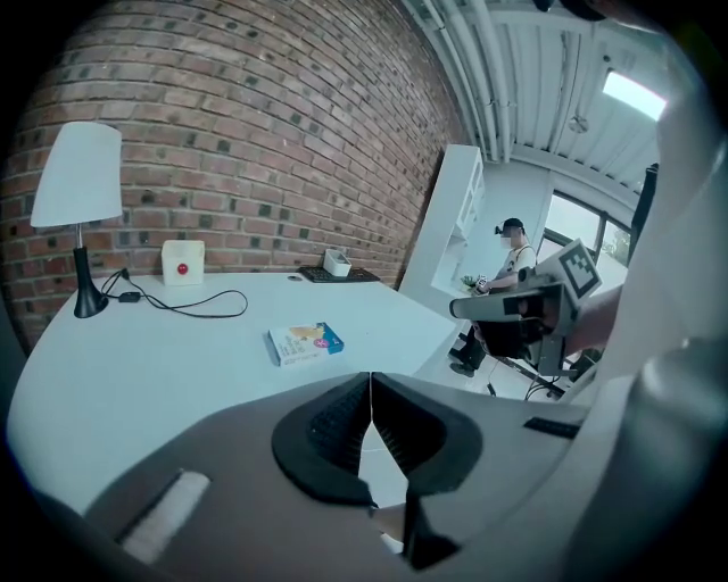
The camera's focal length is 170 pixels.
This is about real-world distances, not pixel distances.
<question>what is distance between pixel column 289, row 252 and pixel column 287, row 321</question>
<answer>It comes to 389 millimeters.</answer>
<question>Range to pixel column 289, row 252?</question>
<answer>The depth is 676 millimeters.</answer>
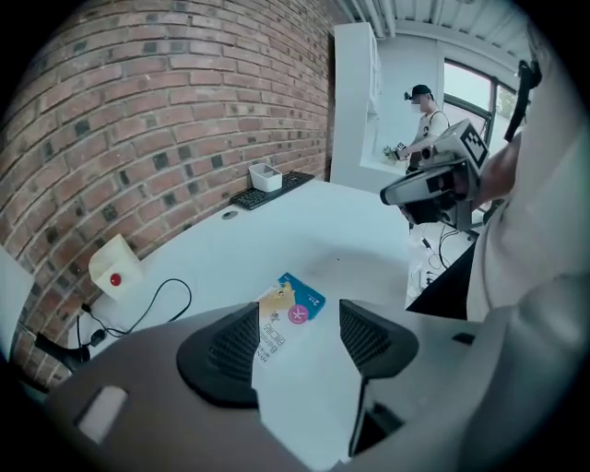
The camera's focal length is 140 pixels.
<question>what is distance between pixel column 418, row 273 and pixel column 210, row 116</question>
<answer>It comes to 1764 millimeters.</answer>
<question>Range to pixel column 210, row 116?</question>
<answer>The depth is 329 millimeters.</answer>
